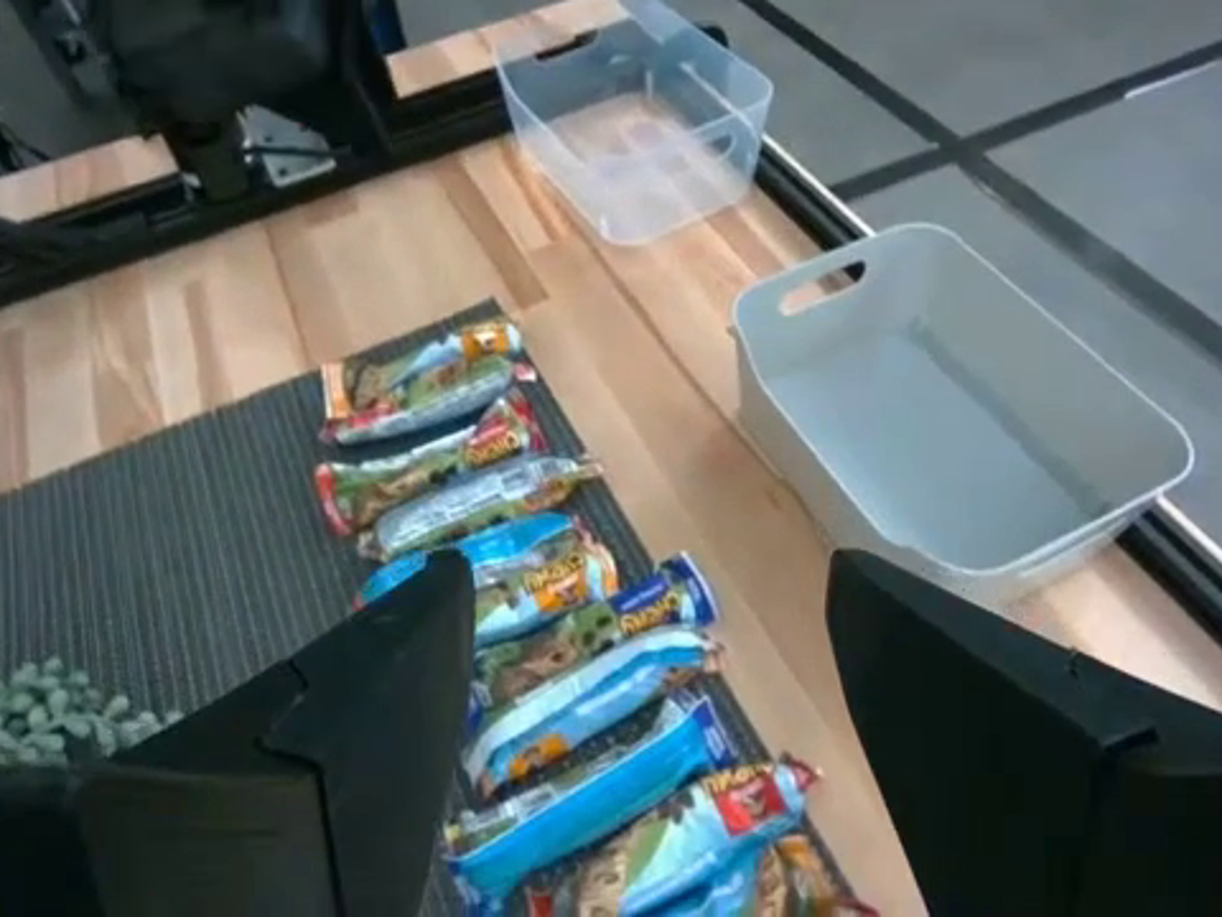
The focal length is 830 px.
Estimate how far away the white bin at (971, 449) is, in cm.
42.8
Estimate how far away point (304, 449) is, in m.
0.51
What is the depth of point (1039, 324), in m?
0.42
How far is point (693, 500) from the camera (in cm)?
46.1
